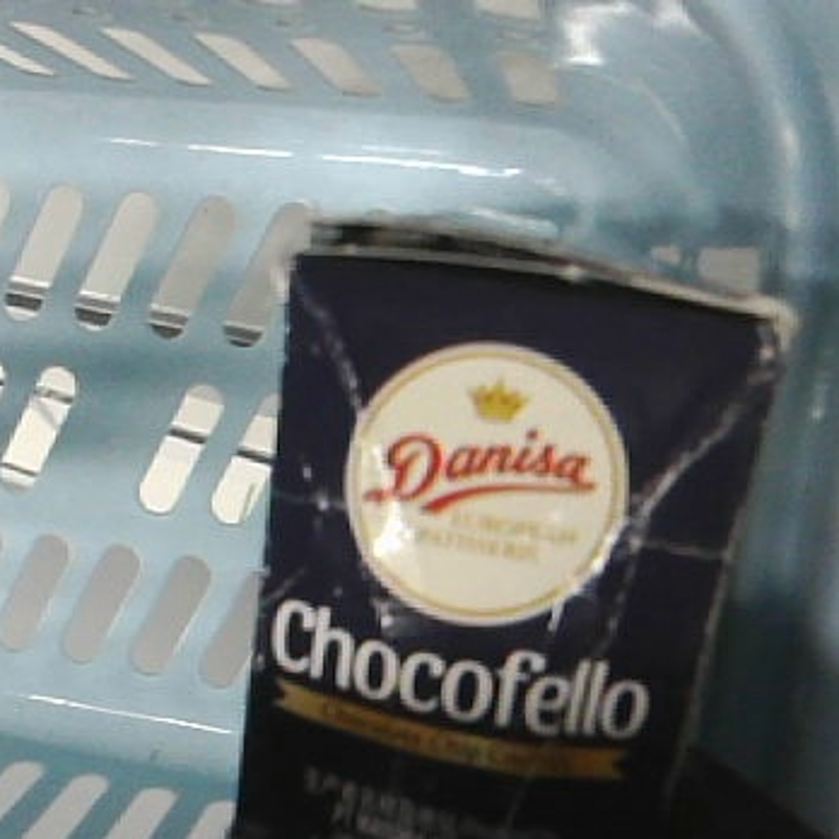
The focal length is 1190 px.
Query: How far is the blue cracker pack at <521, 427> from me, looking through this camera? Tell me briefly.
Result: Around 94 millimeters.
Query: Tell me the up/down offset of the blue cracker pack at <521, 427> relative to the end effector's line of sight in the wrist image. Tell me briefly.
Result: That's 46 millimeters up, gripper frame.
Query: left or right to line up w/ the blue cracker pack at <521, 427>? Tell me briefly.
Result: It's right for the blue cracker pack at <521, 427>.
